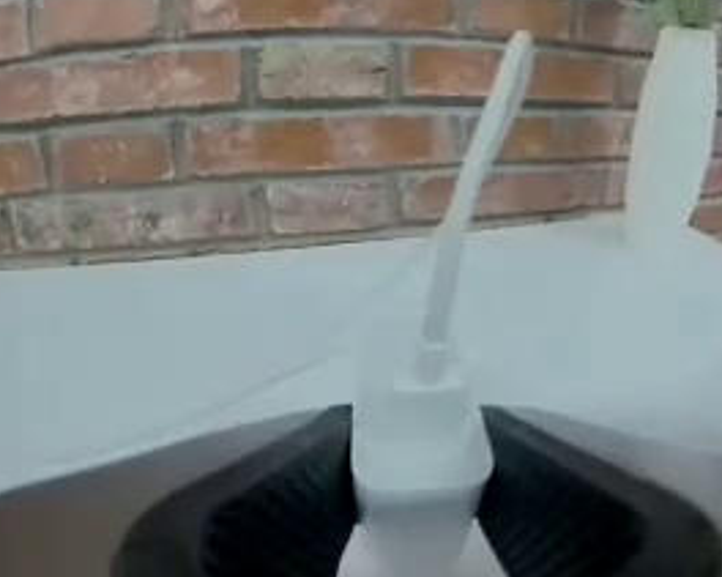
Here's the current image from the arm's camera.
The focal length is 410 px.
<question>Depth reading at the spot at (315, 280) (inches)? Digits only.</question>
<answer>13.6</answer>
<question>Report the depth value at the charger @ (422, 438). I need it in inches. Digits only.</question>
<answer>3.9</answer>
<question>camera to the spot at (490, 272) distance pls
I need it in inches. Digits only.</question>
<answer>13.6</answer>
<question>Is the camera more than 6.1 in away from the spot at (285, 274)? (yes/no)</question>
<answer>yes</answer>
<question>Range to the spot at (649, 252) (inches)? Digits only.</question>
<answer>13.8</answer>
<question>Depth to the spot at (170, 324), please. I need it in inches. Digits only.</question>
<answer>11.8</answer>
